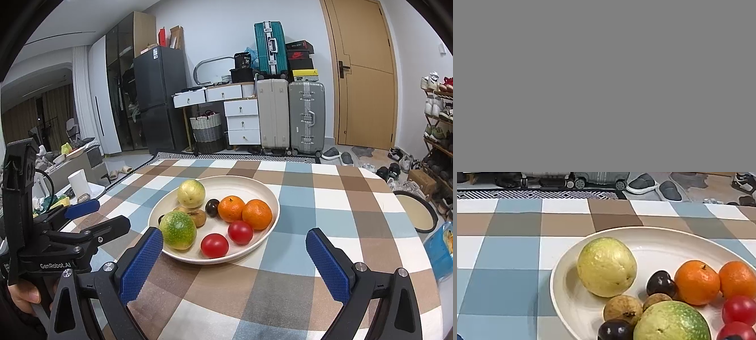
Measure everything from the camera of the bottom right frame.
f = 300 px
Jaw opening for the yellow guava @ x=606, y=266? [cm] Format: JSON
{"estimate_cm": 5.3}

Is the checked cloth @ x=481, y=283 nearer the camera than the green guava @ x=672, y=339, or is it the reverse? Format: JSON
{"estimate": "green guava"}

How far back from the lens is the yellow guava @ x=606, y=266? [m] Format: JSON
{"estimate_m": 0.246}

